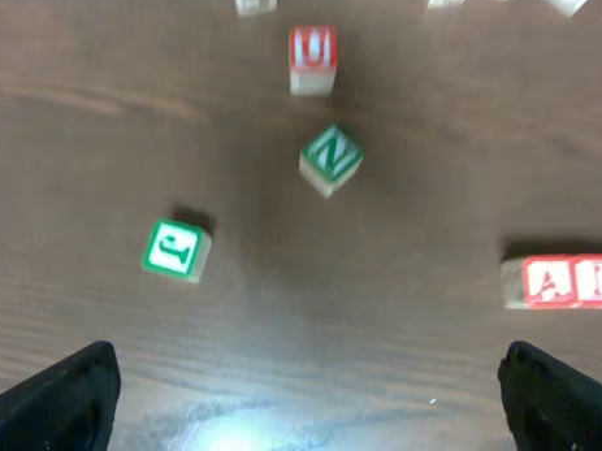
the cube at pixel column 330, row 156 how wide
Around 3.6 cm, I'd say.
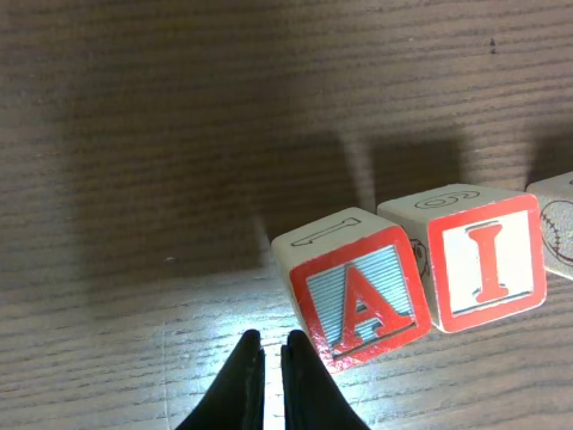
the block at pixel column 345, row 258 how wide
Around 3.0 cm, I'd say.
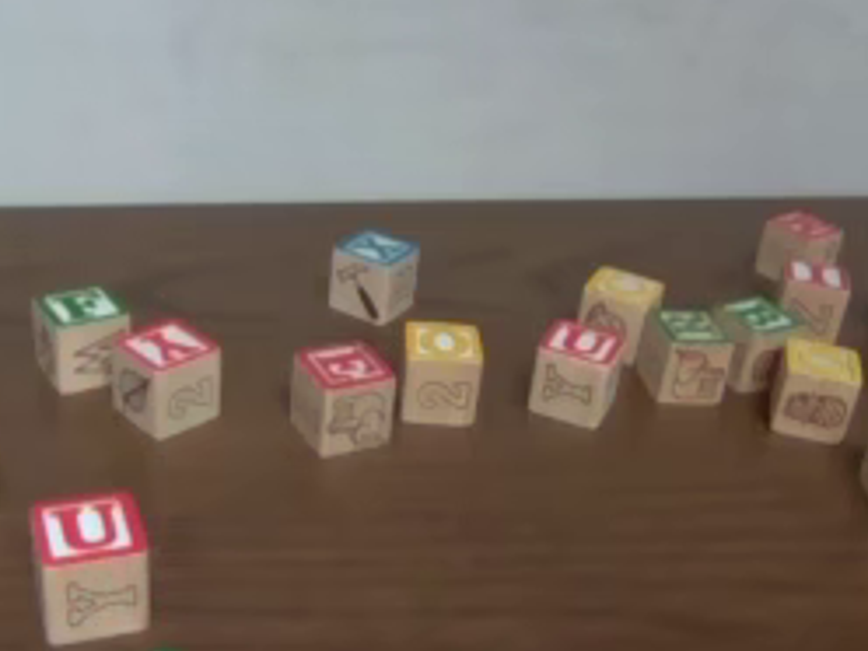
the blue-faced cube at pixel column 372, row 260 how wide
Around 3.8 cm, I'd say.
